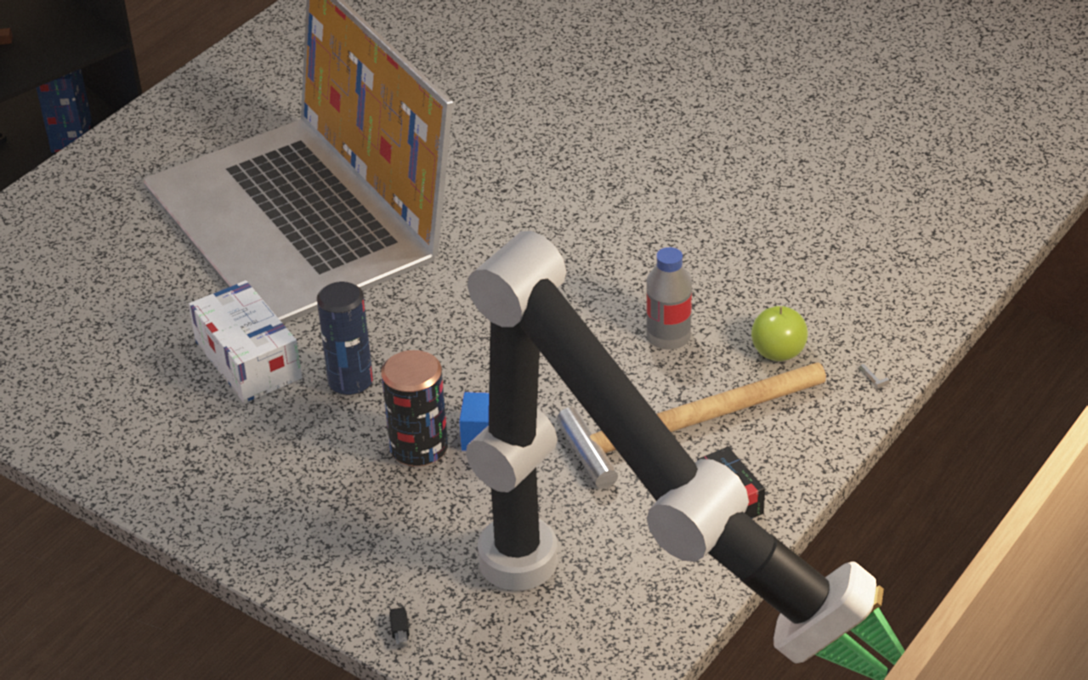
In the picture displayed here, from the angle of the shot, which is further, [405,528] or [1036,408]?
[1036,408]

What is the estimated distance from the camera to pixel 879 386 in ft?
7.798

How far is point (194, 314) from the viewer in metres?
2.435

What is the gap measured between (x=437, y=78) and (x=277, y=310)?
1.745ft

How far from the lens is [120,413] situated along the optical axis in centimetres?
238.9

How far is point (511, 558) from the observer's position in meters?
2.153

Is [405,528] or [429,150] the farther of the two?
[429,150]

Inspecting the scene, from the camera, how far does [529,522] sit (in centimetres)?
212.7

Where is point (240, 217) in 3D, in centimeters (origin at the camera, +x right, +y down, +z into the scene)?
(-38.7, -15.6, 263.9)

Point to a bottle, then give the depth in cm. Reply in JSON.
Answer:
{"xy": [669, 301], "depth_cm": 239.2}

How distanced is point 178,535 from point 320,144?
0.702 metres

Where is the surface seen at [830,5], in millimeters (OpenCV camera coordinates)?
(414, -482, 2989)

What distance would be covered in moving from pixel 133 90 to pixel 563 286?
1521mm

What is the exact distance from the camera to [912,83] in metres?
2.836

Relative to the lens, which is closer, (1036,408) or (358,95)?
(358,95)

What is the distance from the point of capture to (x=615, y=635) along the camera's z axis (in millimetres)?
2117

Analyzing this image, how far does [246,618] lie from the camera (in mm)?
2959

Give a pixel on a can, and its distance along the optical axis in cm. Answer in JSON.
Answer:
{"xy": [345, 337], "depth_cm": 233.7}

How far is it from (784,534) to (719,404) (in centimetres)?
19.1
